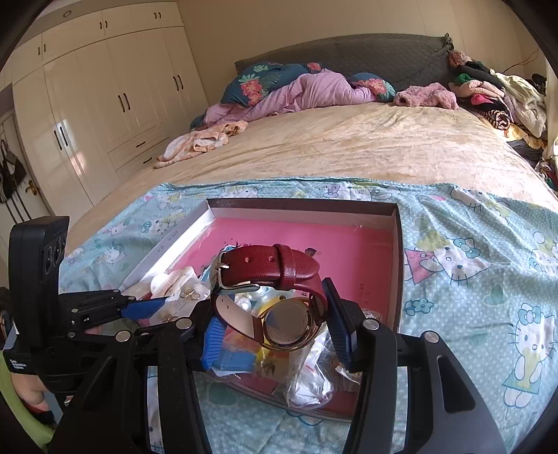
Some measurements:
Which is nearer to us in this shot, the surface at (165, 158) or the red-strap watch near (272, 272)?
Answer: The red-strap watch near (272, 272)
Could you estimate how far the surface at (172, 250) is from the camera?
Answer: About 30.0 centimetres
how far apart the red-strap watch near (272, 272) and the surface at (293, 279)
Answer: About 0.9 centimetres
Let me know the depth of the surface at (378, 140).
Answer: About 51.7 centimetres
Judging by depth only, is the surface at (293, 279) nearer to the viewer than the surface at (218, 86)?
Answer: Yes
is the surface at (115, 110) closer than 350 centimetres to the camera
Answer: Yes
